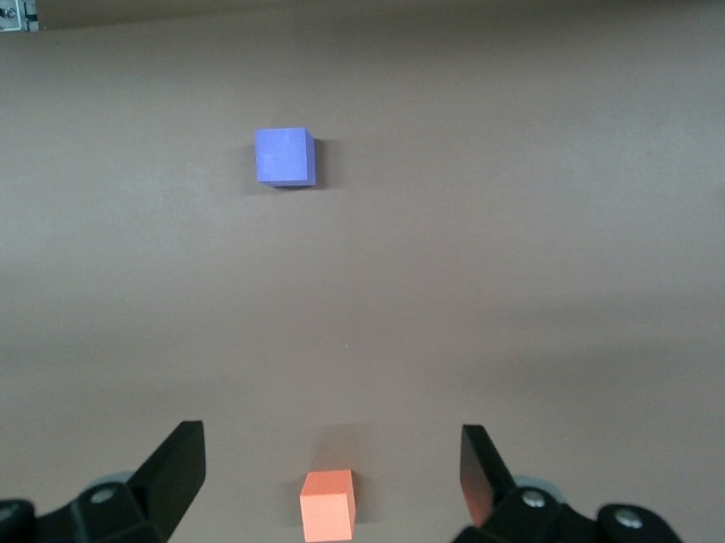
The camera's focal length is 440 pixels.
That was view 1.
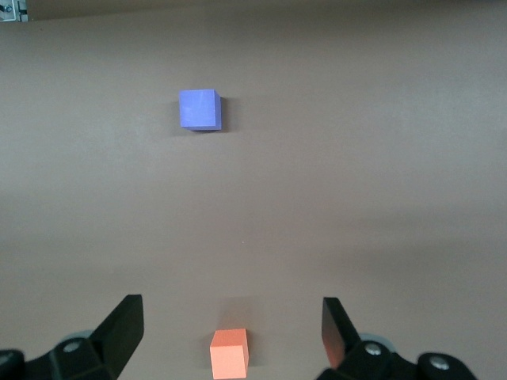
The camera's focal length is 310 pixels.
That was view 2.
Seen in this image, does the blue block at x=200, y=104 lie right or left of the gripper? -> left
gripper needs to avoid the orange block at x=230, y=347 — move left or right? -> right
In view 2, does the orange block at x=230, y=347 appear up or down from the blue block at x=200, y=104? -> down
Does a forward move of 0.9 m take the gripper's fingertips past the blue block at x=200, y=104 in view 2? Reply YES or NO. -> YES.
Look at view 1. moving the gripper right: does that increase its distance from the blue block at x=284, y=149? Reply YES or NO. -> YES.
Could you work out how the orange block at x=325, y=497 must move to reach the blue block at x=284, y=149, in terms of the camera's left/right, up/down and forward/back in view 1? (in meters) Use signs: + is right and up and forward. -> [-0.043, +0.425, -0.049]
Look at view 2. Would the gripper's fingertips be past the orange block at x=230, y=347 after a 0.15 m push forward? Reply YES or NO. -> NO.
